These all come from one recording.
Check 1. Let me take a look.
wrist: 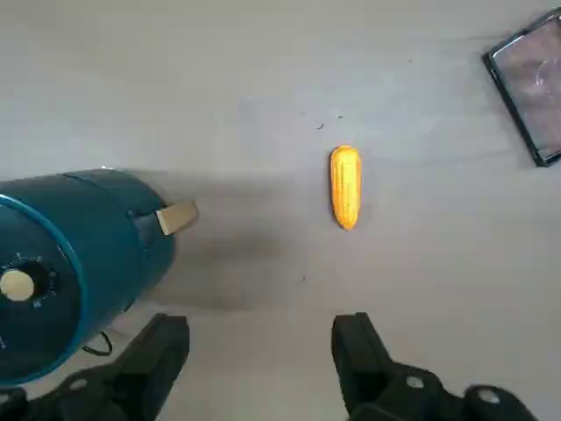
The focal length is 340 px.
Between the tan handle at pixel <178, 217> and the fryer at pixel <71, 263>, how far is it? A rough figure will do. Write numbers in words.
One hundred seventy-five millimetres.

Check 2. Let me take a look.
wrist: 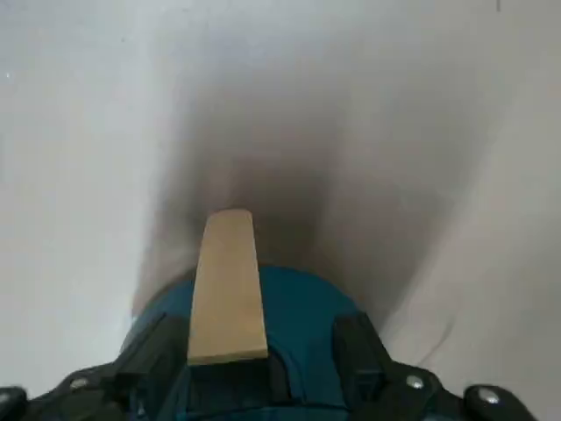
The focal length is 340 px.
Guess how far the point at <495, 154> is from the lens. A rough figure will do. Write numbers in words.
Two hundred sixty-nine millimetres.

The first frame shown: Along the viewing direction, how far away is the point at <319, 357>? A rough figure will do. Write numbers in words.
Six hundred twenty-nine millimetres.

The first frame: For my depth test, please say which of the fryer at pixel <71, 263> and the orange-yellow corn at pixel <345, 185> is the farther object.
The orange-yellow corn.

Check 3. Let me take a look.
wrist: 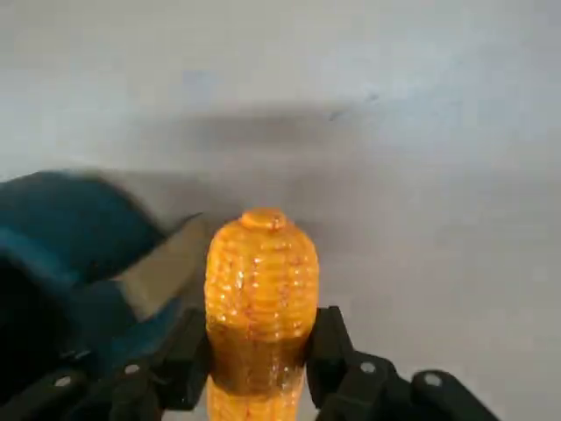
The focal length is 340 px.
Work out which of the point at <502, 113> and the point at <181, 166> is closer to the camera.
The point at <502, 113>.

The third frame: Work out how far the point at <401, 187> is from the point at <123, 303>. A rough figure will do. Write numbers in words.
Two hundred thirty-one millimetres.

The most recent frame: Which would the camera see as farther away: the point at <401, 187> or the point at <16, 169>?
The point at <16, 169>.

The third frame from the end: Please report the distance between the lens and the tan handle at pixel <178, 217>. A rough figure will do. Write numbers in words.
Five hundred millimetres.

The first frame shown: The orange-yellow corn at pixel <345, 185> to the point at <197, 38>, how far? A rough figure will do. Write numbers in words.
Three hundred thirty-two millimetres.

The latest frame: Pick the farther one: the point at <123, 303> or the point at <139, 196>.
The point at <139, 196>.

